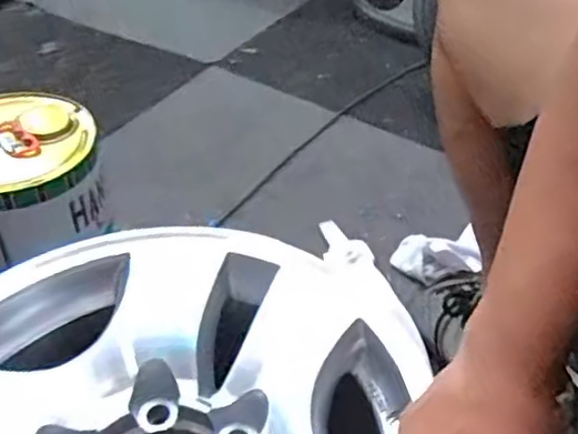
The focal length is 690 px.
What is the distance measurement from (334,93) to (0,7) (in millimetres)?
706

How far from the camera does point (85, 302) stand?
61.8 centimetres

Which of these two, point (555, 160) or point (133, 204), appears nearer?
point (555, 160)

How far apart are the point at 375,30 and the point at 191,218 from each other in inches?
23.19

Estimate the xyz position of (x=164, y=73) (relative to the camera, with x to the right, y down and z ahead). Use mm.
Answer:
(-209, -245, 1181)

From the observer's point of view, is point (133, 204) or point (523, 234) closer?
point (523, 234)

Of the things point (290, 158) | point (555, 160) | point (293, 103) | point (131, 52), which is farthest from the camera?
point (131, 52)

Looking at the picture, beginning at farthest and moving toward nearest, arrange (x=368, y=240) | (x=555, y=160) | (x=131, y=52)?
(x=131, y=52) > (x=368, y=240) > (x=555, y=160)

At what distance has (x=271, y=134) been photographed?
3.387 feet

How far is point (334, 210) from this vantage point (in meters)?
0.936

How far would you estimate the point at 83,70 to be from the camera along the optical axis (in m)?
1.219

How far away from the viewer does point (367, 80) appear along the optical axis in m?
1.180

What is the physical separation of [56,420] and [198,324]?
128 mm

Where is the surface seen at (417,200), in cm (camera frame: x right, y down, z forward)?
(18.2, -2.4, 95.1)

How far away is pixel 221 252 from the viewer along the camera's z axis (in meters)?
0.624

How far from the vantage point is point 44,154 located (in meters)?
0.721

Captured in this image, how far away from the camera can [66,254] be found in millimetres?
608

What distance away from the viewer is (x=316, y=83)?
1.165 meters

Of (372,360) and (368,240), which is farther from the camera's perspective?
(368,240)

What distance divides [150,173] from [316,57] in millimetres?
426

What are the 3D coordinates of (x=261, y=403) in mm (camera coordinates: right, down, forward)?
(-21, 154, 584)

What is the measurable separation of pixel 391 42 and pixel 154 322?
2.739 ft

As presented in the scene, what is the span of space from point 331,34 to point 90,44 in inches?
17.31
